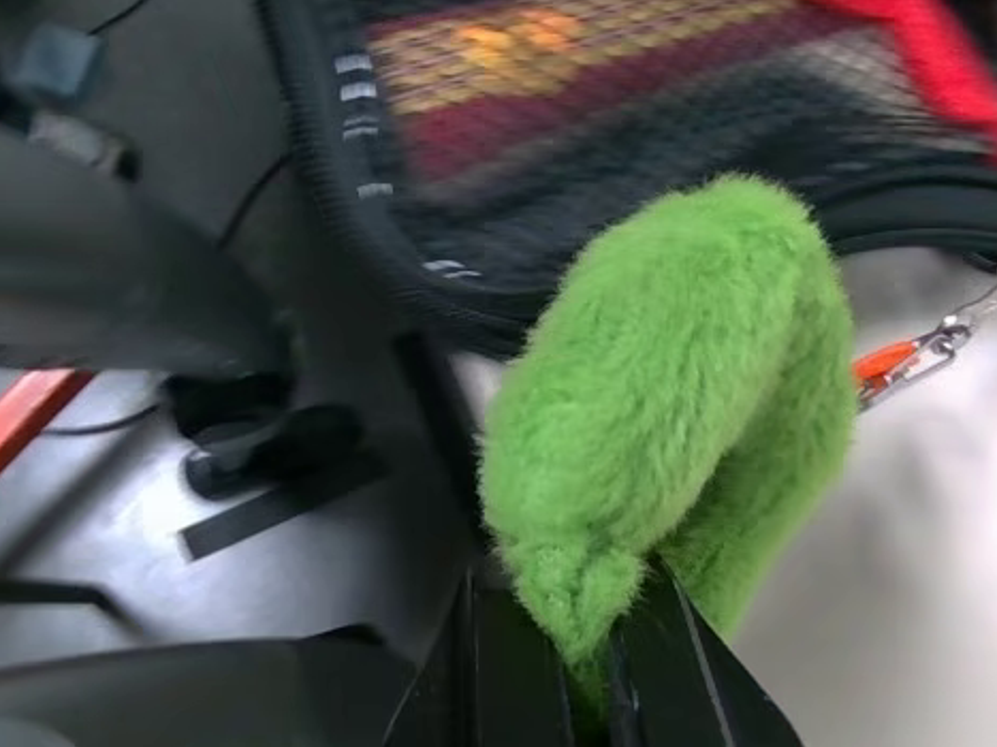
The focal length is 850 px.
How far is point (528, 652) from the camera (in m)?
0.073
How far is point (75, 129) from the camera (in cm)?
103.6
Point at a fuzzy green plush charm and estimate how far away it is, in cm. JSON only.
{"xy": [671, 417], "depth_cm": 7.3}
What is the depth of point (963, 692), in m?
0.164
